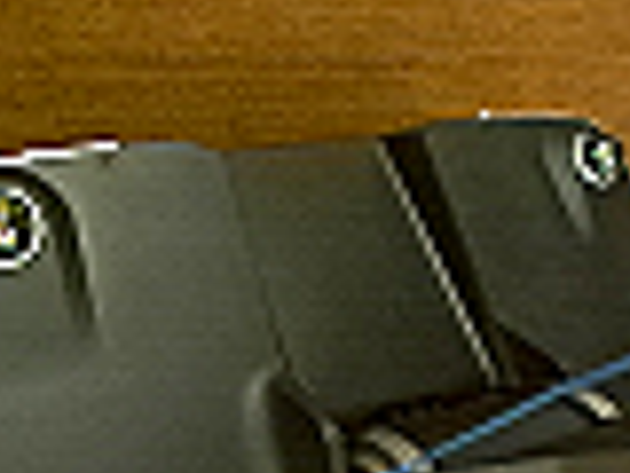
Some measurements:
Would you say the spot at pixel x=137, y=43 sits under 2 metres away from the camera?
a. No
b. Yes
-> b
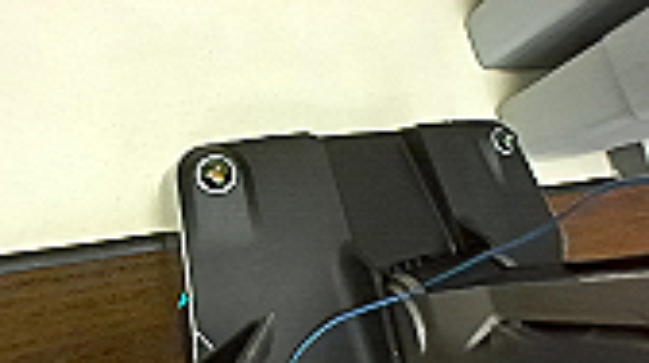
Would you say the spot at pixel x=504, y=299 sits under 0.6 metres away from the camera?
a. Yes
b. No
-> a
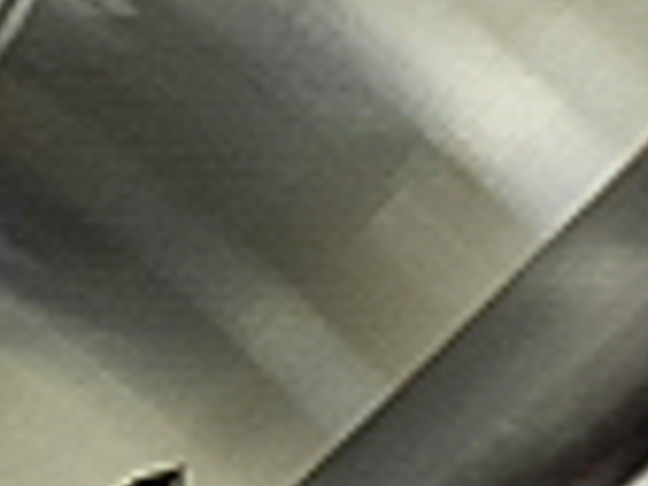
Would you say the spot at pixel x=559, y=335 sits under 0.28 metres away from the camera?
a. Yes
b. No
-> a
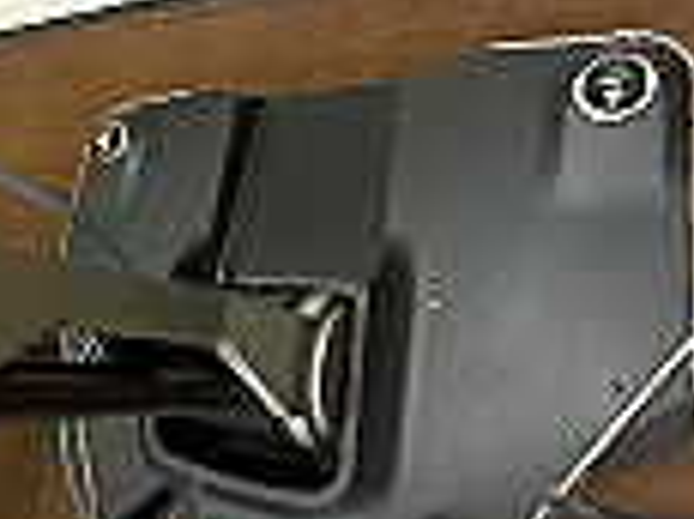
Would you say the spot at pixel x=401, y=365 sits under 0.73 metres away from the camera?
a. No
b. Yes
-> b
